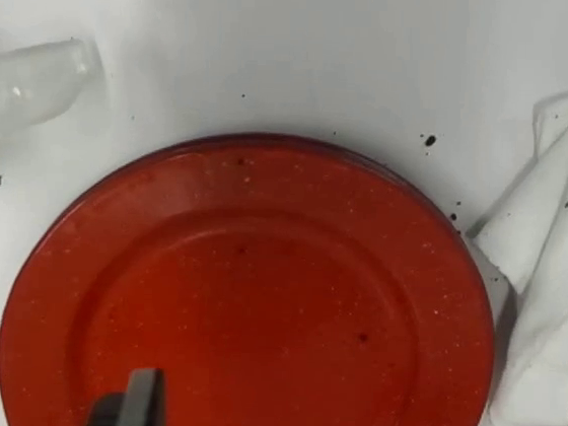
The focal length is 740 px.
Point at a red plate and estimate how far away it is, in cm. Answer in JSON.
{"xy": [250, 267], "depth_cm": 38.2}
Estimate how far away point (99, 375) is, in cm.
41.0
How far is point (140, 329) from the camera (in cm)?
39.8
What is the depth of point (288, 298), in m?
0.39
